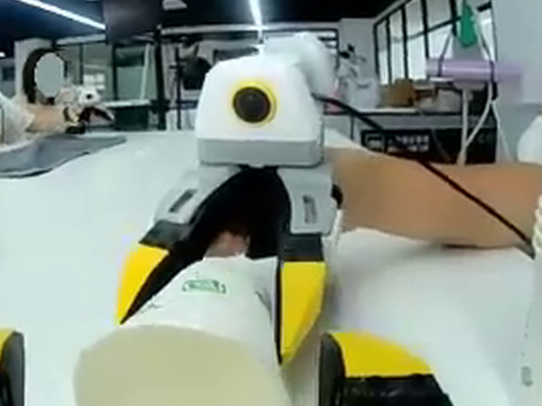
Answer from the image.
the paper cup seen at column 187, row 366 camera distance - 11 centimetres
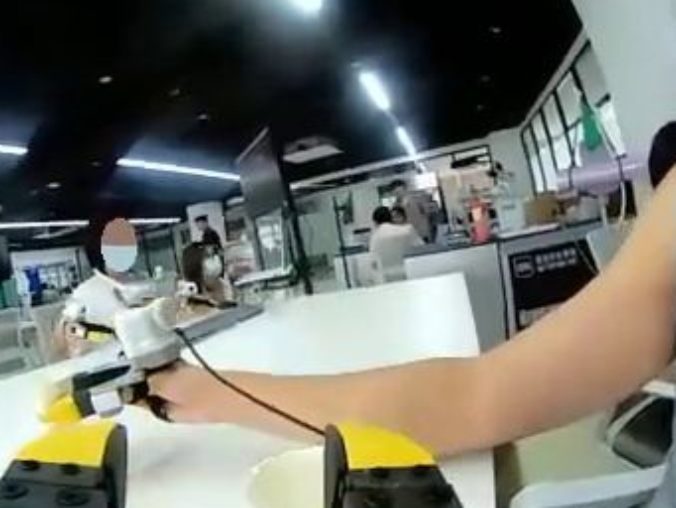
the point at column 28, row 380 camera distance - 86 centimetres
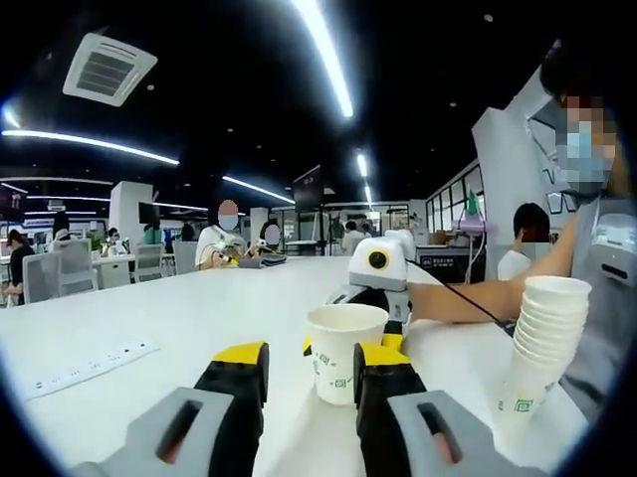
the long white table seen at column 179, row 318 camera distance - 38 centimetres
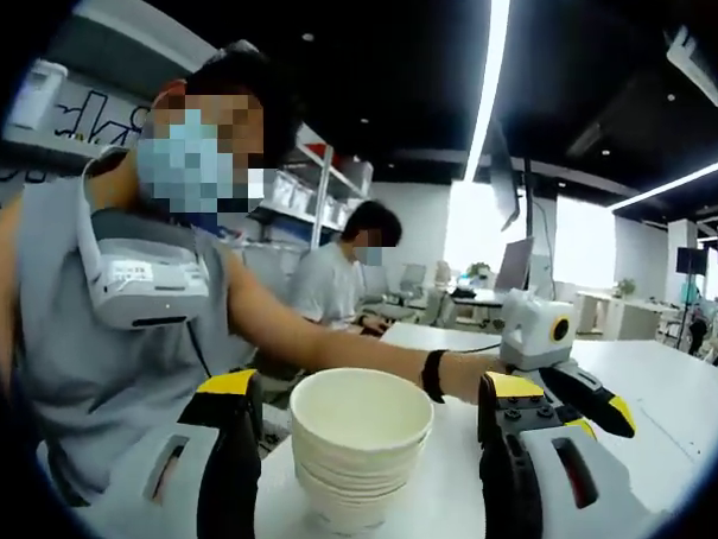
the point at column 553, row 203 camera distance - 391 centimetres
